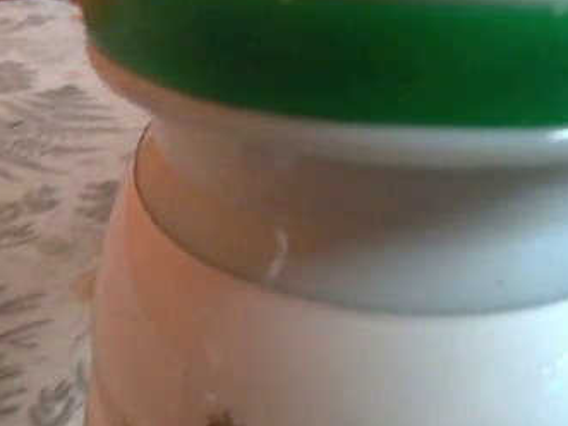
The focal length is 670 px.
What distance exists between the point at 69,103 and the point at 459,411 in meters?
0.497

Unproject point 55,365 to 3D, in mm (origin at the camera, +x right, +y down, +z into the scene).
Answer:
(-90, 61, 280)

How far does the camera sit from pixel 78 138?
45.7 centimetres

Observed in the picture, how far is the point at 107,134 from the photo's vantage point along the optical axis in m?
0.467

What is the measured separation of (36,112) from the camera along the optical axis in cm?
48.1

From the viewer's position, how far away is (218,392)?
0.149 ft

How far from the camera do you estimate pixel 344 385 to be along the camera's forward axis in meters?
0.043

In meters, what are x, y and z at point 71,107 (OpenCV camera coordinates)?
(-0.149, -0.075, 0.496)

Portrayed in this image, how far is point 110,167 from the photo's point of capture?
429 mm

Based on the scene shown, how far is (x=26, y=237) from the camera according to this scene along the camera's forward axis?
0.352 m

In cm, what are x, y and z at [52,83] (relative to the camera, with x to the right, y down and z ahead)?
(-17.2, -9.7, 52.8)

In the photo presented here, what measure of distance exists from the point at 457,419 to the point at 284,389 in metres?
0.011

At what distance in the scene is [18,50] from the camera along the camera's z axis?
1.890 feet

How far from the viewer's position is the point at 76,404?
264 millimetres

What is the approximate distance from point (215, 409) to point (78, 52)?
59.7 cm
